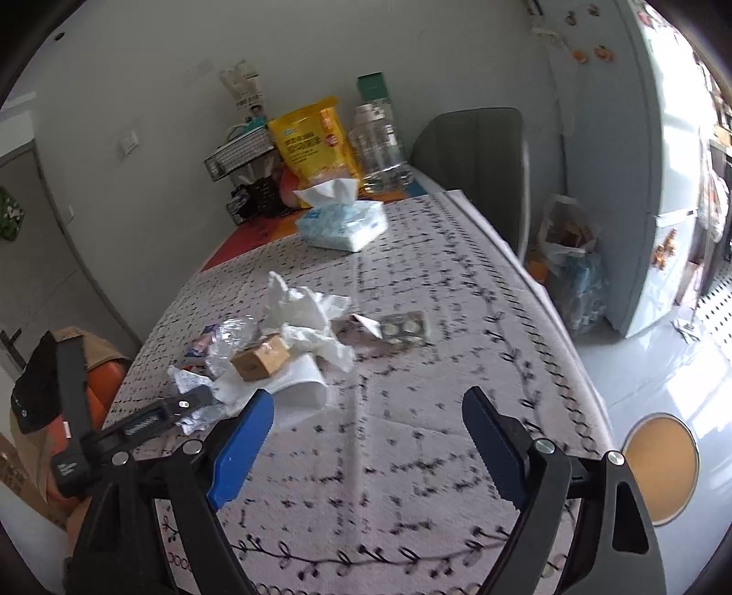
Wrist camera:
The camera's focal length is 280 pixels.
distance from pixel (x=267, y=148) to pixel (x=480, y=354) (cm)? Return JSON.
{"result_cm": 91.2}
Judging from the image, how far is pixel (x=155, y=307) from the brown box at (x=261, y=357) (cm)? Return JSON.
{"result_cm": 154.2}
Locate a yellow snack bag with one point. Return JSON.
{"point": [311, 142]}
